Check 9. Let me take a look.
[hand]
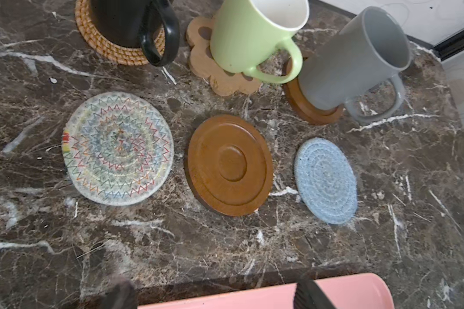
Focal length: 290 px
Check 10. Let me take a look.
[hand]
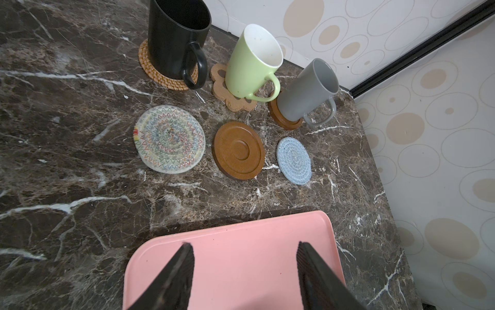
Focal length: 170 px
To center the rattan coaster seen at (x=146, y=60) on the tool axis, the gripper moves 0.164 metres to the left and 0.091 metres up.
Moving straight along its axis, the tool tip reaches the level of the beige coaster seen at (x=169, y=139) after 0.192 metres.
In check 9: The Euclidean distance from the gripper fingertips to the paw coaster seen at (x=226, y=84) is 0.292 metres.
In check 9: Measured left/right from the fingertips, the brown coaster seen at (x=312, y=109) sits 0.141 metres to the right.
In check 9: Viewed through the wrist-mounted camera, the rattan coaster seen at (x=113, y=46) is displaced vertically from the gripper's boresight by 0.024 metres up.
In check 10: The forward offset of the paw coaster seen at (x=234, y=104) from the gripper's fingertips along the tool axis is 0.306 metres.
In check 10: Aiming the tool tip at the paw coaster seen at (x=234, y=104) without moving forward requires 0.017 metres to the left and 0.015 metres up.
